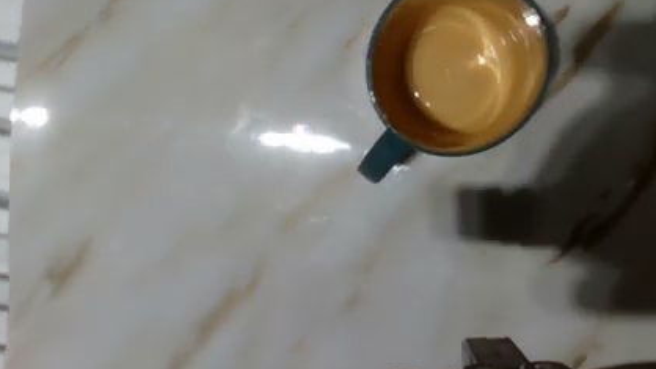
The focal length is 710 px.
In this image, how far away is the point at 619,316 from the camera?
16.40 inches

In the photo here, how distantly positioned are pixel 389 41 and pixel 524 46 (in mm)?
68

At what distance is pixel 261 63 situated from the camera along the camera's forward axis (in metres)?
0.425

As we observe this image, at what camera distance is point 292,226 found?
43.4 cm

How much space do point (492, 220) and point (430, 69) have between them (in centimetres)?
9.7

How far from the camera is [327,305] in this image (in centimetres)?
43.7

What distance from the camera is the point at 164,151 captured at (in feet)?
1.437

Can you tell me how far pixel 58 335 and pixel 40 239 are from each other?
62mm

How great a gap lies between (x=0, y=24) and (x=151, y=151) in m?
0.117

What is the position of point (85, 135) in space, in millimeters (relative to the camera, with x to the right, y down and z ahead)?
(-147, -29, 443)

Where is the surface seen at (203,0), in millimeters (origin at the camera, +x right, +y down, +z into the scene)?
(-73, -108, 426)

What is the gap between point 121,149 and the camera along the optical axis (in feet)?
1.447

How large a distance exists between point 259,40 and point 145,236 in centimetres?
13.9

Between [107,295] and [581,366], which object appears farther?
[107,295]

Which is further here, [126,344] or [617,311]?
[126,344]

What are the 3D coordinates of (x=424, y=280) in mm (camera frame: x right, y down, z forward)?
(59, 58, 428)

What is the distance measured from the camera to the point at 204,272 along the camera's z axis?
1.454 ft

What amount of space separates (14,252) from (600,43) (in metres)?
0.376

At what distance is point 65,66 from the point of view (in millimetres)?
440

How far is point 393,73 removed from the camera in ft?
1.252

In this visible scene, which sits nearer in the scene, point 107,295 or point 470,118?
point 470,118
